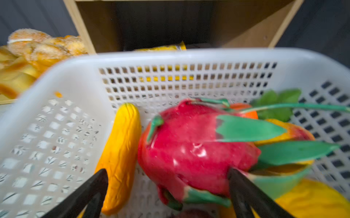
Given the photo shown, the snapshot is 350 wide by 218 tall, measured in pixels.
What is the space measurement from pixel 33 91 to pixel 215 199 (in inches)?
8.06

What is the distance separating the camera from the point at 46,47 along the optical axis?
212 mm

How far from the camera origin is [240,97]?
0.207 m

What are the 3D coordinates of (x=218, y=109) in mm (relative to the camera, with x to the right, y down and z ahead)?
(47, 4, 117)

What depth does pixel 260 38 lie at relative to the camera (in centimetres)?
23.7

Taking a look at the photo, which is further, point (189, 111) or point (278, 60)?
point (278, 60)

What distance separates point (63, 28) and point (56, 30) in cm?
2.2

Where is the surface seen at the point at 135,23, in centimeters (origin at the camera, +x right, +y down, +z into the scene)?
(-9.4, -22.3, 35.1)

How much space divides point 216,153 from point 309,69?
0.593 ft

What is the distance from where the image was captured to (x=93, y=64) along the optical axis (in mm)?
171

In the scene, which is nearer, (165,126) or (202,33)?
(165,126)

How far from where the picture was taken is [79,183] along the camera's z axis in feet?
0.498

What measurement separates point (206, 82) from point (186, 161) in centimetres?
12.8

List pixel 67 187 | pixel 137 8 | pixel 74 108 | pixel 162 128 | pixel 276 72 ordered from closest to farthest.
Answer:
1. pixel 162 128
2. pixel 67 187
3. pixel 74 108
4. pixel 276 72
5. pixel 137 8

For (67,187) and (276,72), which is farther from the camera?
(276,72)

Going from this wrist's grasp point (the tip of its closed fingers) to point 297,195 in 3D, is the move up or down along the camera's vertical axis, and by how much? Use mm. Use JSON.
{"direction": "down", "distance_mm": 28}

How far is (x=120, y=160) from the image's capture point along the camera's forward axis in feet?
0.460

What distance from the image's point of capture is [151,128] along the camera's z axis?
4.45 inches

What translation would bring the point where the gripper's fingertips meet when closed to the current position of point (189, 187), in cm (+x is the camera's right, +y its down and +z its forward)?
(1.8, 1.3, 0.8)

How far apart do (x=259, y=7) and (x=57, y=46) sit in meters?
0.371

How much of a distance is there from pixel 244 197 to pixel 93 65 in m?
0.209

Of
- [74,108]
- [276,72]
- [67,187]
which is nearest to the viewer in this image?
[67,187]

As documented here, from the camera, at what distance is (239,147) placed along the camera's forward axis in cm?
10.3

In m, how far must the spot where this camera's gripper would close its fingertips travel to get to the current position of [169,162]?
0.011

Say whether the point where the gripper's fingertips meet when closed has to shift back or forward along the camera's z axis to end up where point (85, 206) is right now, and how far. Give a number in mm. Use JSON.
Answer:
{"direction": "back", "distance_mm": 18}

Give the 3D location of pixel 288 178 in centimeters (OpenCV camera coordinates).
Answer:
(10.1, 5.7, 10.3)

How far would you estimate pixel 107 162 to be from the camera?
0.460 ft
